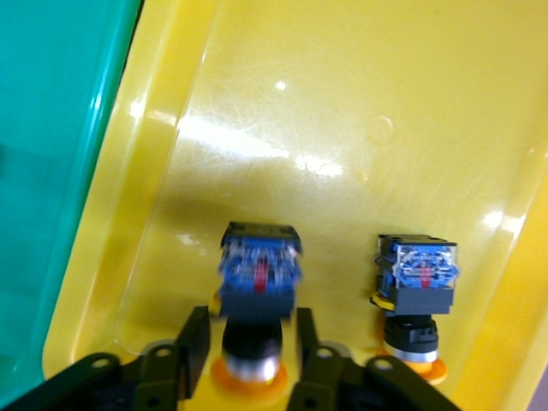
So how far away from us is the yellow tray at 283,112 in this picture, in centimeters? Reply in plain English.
The yellow tray at 283,112 appears at a camera distance of 18.5 centimeters.

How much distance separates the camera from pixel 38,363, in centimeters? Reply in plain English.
Along the camera's viewing axis, pixel 38,363 is 17.0 centimeters out.

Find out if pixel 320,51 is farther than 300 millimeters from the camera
no

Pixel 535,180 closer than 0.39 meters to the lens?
yes

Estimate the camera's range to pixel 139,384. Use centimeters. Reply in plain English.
From where the picture was taken, pixel 139,384 is about 10.4 centimeters away.

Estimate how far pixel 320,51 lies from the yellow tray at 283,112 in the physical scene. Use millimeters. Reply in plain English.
Going straight from the yellow tray at 283,112 to pixel 320,51 covers 39 millimeters.

